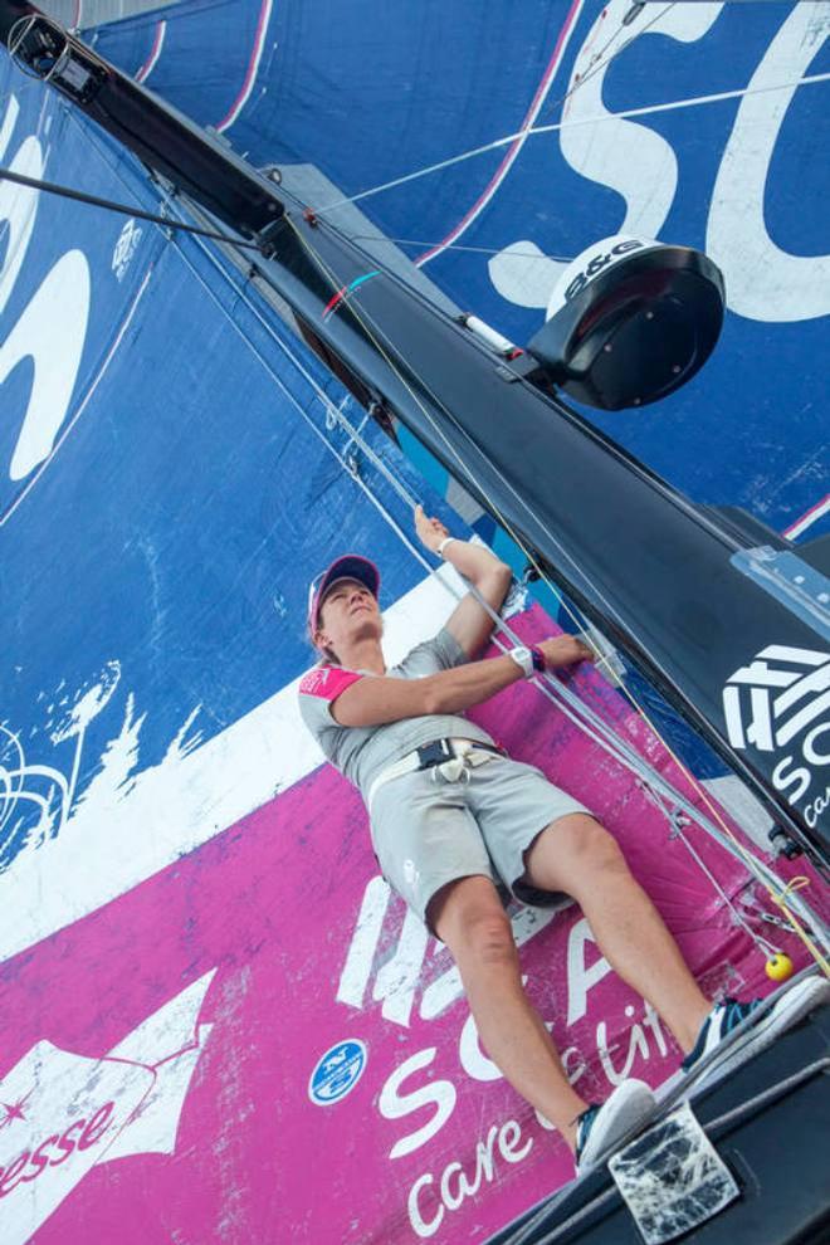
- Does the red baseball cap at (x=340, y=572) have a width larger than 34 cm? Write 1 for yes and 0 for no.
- 0
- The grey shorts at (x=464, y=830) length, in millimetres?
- ~456 mm
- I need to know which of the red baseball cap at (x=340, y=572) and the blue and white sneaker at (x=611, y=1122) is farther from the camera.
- the red baseball cap
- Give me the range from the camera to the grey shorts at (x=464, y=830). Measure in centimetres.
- ~346 cm
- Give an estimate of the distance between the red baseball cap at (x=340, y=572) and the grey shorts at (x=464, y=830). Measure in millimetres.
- ~1085 mm
